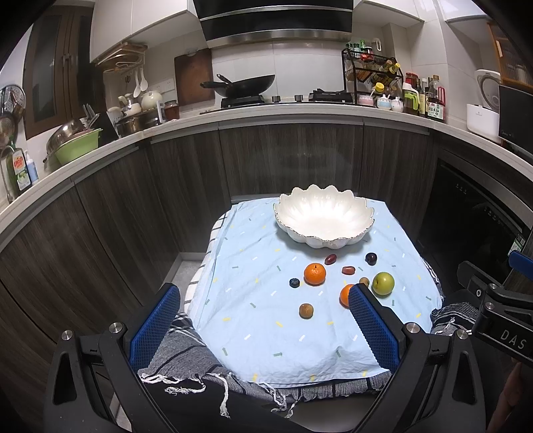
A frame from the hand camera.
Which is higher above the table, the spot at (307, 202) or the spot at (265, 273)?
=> It's the spot at (307, 202).
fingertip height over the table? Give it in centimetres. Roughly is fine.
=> The tips are 24 cm up.
